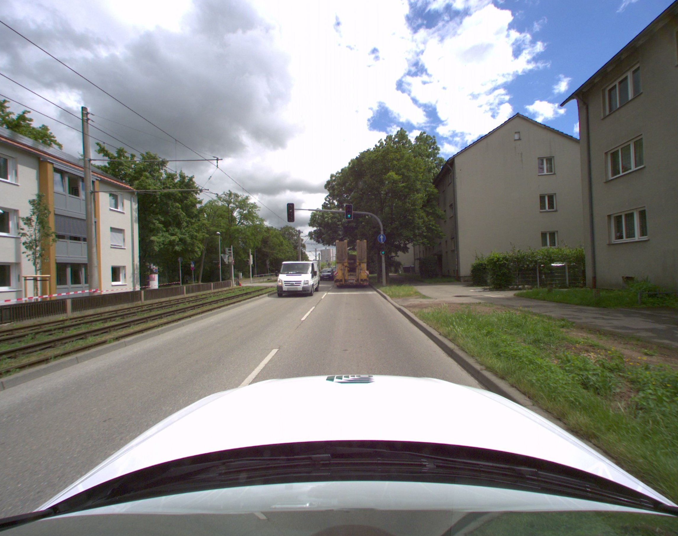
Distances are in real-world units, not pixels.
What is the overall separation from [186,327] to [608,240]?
16.2 m

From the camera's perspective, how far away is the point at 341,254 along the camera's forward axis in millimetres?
20495

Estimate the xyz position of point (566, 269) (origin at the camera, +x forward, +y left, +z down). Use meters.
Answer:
(15.17, -12.34, 0.08)

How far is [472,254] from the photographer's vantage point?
21560 millimetres

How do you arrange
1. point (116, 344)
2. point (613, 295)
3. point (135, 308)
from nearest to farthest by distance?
point (116, 344)
point (613, 295)
point (135, 308)

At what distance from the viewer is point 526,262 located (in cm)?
1503

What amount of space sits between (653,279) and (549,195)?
527 inches

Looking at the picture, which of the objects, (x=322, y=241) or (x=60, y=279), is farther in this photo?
(x=322, y=241)

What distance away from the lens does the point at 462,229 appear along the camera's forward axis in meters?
21.7

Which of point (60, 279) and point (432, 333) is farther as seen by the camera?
point (60, 279)

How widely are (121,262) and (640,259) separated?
1148 inches

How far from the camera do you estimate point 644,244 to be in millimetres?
10139

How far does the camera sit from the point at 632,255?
35.0 feet

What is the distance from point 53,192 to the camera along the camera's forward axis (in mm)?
16252

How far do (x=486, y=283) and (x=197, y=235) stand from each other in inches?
901

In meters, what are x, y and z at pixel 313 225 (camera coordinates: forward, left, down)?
(30.59, 2.69, -4.49)

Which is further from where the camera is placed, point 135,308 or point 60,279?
point 60,279

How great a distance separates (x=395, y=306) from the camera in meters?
10.8

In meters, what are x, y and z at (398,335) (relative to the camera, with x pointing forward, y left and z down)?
(6.35, -1.34, 1.49)

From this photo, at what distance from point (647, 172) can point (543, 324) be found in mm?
8865

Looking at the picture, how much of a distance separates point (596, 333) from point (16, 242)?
23.2 metres

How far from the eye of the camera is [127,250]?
72.0 feet

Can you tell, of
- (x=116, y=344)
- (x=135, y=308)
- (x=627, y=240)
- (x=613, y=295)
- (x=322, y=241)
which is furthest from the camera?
(x=322, y=241)
